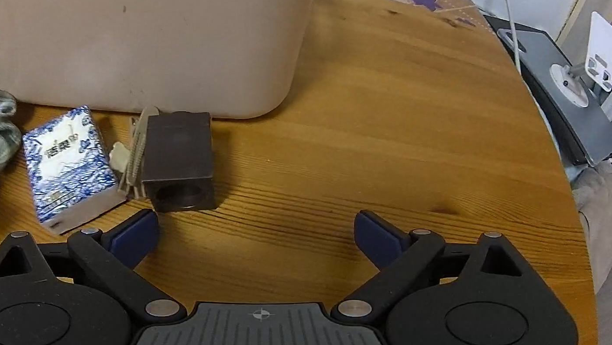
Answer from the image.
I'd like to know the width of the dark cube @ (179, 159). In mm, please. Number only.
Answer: 33
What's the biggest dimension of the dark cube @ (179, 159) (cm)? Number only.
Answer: 5
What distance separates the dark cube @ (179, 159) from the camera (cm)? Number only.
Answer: 15
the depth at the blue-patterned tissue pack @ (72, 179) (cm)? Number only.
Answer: 15
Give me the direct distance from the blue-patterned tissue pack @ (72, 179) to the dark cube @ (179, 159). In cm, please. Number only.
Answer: 6
